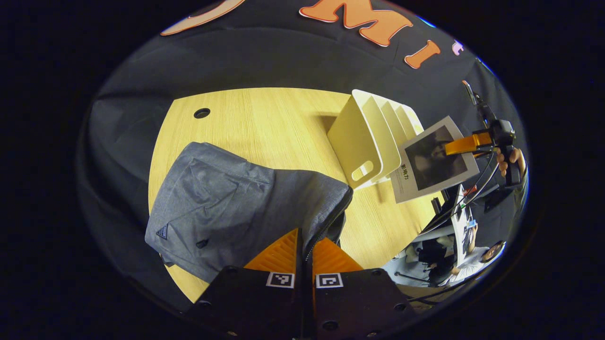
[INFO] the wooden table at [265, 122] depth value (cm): 42.2
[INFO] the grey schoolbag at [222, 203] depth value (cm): 25.9
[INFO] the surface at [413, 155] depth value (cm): 30.4
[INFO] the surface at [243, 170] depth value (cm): 29.1
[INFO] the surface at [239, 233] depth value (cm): 24.7
